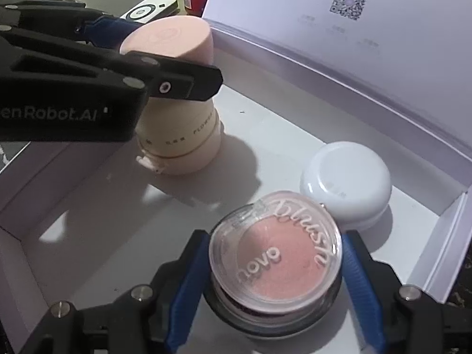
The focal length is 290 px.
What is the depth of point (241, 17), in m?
0.185
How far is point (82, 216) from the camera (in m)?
0.169
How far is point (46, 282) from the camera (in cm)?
13.9
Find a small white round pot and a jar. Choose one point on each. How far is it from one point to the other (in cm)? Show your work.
Small white round pot: pixel (345, 190), depth ~ 14.0 cm
Jar: pixel (182, 136), depth ~ 15.9 cm
Gap in the image plane ~ 9.2 cm
Depth gap = 15.9 - 14.0 = 1.9 cm
Distance = sqrt(gap in the image plane**2 + depth gap**2) = sqrt(9.2**2 + 1.9**2) = 9.4 cm
